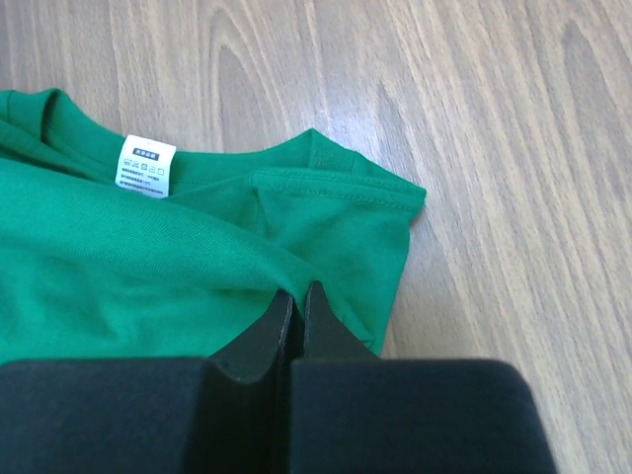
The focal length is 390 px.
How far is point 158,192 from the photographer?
0.199 meters

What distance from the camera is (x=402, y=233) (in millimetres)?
182

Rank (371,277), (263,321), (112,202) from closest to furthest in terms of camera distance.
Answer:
(263,321), (112,202), (371,277)

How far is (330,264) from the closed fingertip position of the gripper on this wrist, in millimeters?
37

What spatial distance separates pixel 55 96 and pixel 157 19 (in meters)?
0.072

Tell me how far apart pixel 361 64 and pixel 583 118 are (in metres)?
0.107

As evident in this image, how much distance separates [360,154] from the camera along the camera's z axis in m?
0.190

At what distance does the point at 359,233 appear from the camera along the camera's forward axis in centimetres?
18.3

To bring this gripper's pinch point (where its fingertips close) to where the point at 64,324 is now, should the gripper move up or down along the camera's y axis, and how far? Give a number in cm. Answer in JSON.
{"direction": "down", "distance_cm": 2.2}

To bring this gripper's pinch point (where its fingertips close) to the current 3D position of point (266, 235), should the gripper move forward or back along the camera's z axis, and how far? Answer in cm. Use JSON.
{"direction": "forward", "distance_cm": 4.0}

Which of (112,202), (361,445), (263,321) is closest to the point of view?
(361,445)

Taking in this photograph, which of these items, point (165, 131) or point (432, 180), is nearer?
point (432, 180)

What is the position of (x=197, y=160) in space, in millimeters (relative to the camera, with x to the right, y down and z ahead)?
(-62, -41, 201)

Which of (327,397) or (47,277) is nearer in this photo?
(327,397)

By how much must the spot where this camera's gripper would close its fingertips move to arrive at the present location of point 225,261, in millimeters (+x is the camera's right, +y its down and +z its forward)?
(-31, -11, 6)

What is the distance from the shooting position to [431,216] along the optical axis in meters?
0.183

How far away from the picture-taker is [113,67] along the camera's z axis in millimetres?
220

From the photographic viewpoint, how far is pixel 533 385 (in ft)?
0.549

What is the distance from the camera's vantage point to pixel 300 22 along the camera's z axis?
0.206m

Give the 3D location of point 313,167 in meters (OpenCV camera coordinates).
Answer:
(-0.002, -0.036, 0.192)

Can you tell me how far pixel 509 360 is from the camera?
170mm

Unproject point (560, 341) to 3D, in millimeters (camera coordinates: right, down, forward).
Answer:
(105, 44, 168)

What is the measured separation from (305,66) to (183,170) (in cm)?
8.3

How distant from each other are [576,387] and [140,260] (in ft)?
0.621

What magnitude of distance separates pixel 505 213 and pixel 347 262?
76 mm

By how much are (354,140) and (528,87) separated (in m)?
0.086

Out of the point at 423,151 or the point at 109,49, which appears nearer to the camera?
the point at 423,151
